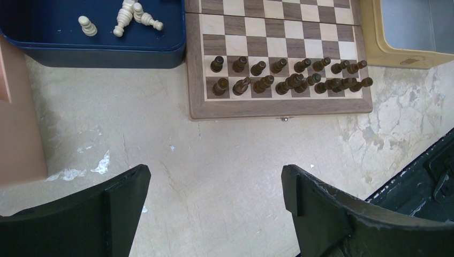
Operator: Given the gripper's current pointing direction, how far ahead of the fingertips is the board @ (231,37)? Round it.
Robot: approx. 23cm
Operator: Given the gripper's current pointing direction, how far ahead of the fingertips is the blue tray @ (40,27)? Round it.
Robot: approx. 20cm
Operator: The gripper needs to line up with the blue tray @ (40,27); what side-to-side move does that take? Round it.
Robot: left 23cm
